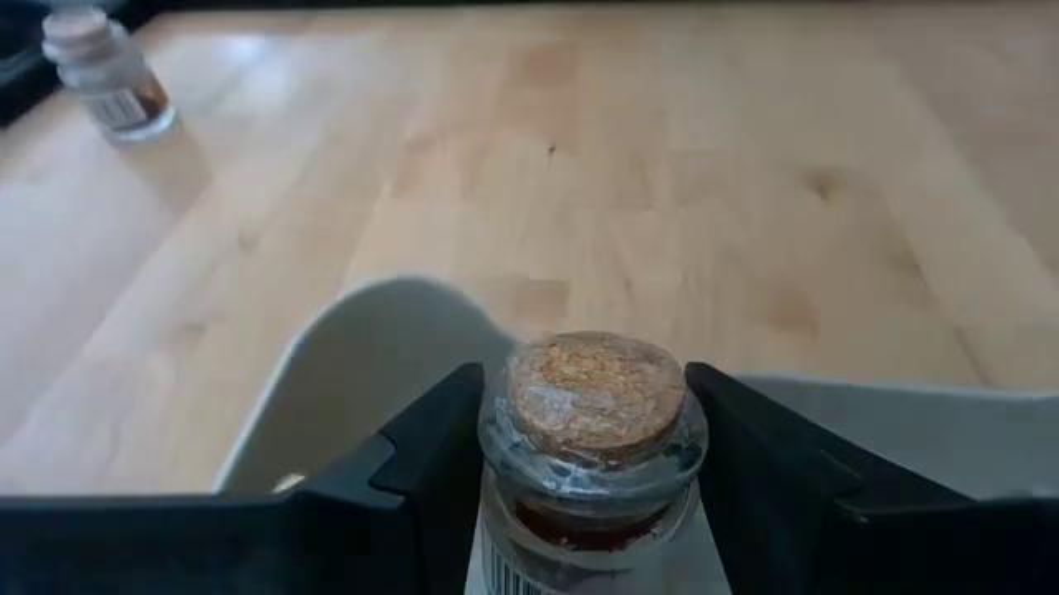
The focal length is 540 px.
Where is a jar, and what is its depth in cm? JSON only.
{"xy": [593, 420], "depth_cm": 8.2}
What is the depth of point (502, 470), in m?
0.08
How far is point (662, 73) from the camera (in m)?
0.32
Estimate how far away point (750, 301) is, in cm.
20.5
